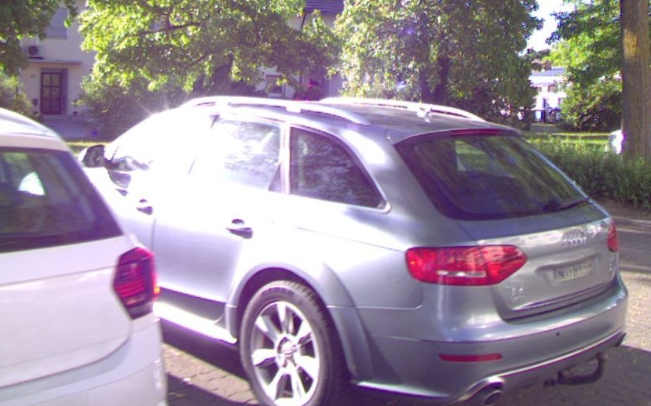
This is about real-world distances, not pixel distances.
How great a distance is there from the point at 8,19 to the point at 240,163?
1235 centimetres

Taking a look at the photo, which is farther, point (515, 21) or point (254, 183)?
point (515, 21)

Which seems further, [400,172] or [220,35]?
[220,35]

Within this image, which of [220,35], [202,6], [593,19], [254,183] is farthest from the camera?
[593,19]

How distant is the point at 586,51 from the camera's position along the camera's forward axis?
37171mm

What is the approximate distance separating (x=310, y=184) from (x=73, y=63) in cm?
3410

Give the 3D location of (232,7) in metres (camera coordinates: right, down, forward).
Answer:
(-2.11, -4.22, 17.08)

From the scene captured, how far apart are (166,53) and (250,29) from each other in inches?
131

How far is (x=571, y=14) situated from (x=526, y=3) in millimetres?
11928

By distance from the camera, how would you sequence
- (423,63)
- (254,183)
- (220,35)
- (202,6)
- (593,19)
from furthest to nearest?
(593,19) > (423,63) > (202,6) > (220,35) > (254,183)

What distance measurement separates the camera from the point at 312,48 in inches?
815

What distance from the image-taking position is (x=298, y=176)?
153 inches

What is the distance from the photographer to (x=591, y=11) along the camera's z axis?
35.3 metres

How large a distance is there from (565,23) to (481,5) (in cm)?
754

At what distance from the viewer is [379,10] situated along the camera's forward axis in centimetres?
2432

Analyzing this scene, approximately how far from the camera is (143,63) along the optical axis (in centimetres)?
2123

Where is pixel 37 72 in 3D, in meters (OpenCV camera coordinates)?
(-13.29, -5.73, 34.67)

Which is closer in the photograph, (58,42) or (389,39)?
(389,39)

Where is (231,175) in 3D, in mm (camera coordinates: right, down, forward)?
(-512, -147, 4184)

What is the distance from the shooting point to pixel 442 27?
23.3 metres

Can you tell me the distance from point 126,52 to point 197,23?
205cm

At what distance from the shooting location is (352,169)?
375 cm

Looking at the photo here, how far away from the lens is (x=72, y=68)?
35.4m
